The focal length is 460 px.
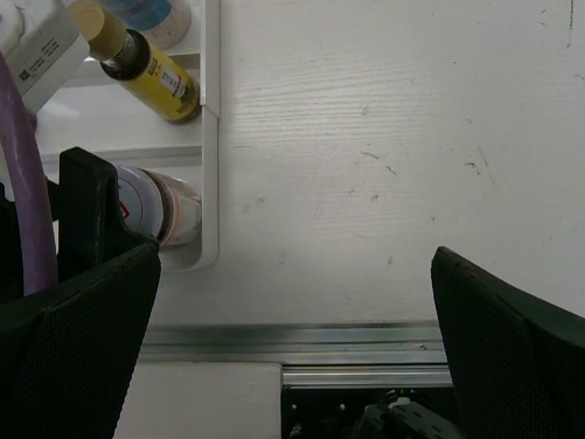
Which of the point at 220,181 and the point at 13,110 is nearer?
the point at 13,110

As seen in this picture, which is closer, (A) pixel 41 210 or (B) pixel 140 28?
(A) pixel 41 210

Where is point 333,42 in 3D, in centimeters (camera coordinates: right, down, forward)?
(3.7, -15.7, 40.0)

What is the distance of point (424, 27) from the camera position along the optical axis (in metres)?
0.39

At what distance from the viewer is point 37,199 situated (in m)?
0.12

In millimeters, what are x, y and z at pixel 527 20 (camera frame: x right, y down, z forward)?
(200, -170, 374)

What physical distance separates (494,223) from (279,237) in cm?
17.9

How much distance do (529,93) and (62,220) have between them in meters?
0.36

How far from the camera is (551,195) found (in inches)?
14.24

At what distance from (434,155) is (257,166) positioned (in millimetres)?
153

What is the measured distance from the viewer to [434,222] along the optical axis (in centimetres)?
37.6

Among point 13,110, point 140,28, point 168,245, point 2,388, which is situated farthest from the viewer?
point 140,28

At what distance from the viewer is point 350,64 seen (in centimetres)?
39.6

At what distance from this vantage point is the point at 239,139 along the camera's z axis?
1.338 feet

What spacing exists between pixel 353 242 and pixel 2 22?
0.29 m

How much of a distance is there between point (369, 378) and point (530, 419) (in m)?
0.31

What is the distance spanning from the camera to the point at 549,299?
358mm

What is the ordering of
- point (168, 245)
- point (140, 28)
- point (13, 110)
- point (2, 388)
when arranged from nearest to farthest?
1. point (2, 388)
2. point (13, 110)
3. point (168, 245)
4. point (140, 28)

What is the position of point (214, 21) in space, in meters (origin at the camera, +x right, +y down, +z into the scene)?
(-0.069, -0.176, 0.402)

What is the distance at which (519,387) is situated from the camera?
8.6 cm

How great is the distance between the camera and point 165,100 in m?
0.36

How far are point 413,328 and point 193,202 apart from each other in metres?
0.21

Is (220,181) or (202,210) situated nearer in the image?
(202,210)
